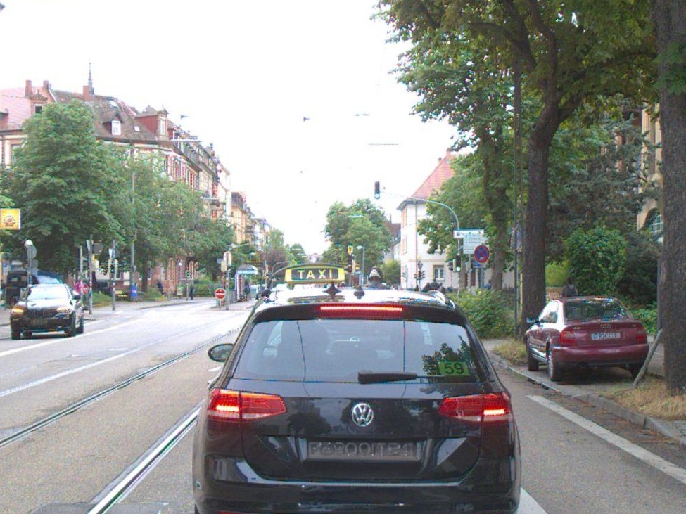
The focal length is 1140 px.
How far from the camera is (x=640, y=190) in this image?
144ft

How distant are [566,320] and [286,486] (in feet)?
49.2

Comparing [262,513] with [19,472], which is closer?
[262,513]

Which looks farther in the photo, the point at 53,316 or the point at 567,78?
the point at 53,316

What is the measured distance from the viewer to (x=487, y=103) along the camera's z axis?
36786 millimetres

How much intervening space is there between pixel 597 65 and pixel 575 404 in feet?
37.3

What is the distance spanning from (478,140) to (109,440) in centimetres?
2555

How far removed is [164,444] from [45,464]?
5.90 feet

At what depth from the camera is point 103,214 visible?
76496 millimetres

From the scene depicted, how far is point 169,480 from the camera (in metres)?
8.82

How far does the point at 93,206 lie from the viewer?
255 ft

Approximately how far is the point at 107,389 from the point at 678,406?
26.8 ft

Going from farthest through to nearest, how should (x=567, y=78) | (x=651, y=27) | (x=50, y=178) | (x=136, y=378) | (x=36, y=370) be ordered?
(x=50, y=178) → (x=567, y=78) → (x=36, y=370) → (x=136, y=378) → (x=651, y=27)

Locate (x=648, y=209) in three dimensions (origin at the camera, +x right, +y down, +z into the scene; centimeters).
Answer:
(1221, -181, 4523)

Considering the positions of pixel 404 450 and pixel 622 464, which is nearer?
pixel 404 450

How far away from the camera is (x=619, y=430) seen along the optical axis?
42.4 feet

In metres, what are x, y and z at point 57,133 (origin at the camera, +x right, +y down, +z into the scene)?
(-19.47, -8.02, 78.10)

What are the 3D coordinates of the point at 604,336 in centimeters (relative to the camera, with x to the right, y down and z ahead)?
(448, 129, 1931)

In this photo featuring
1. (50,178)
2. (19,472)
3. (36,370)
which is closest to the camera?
(19,472)

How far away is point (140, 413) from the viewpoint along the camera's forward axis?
13535 mm

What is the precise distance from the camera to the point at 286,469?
5.51 meters

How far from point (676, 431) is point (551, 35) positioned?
12.9 m

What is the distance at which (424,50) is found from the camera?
34.3 metres
